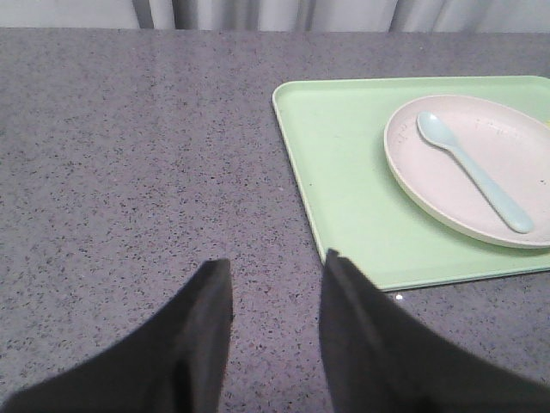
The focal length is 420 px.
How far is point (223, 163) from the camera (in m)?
0.397
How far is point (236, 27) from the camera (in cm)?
59.1
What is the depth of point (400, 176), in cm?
36.3
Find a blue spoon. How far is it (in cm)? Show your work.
Location: (473, 171)
Endpoints: (418, 115), (530, 231)
Size in pixels = sqrt((530 - 418)**2 + (231 - 115)**2) = 161 px
Actual size ~ 15.6 cm
Depth = focal length * actual size / size in pixels = 420 * 15.6 / 161 = 40.7 cm
